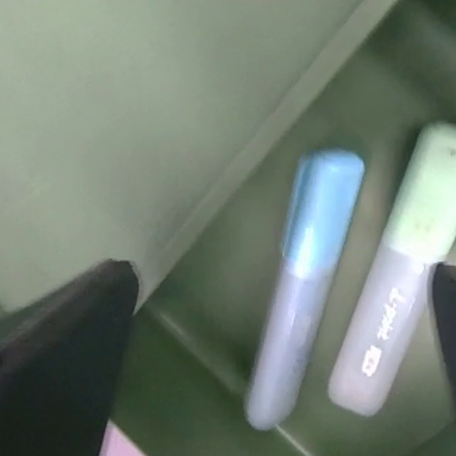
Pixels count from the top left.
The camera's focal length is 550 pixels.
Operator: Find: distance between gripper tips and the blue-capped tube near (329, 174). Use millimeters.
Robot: Around 52 millimeters.
